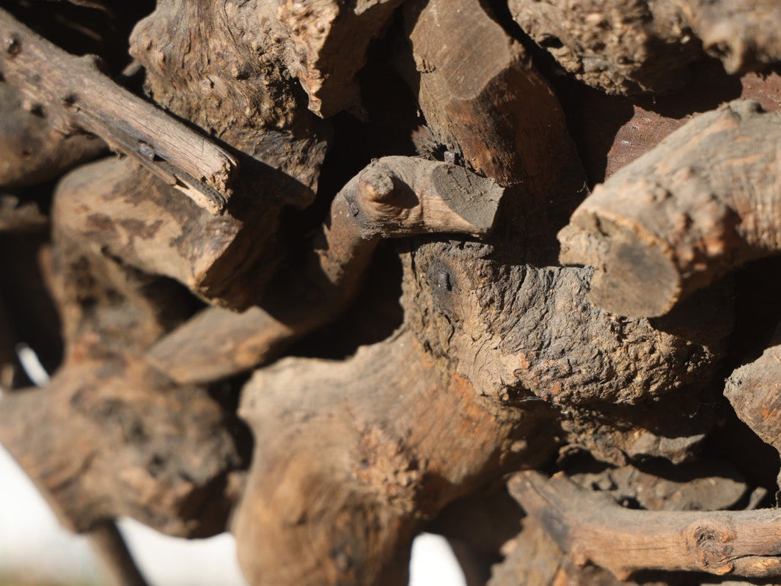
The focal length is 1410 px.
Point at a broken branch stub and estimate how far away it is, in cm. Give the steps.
Location: (332, 265)
Endpoints: (173, 377), (471, 173)
Size in the image = √((471 − 173)² + (377 − 173)²) = 361 px
Actual size ≈ 14.0 cm
Distance = focal length × actual size ÷ size in the image = 1410 × 14.0 ÷ 361 = 54.7 cm
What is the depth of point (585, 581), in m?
0.617
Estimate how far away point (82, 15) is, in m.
0.581
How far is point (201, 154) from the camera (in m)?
0.495
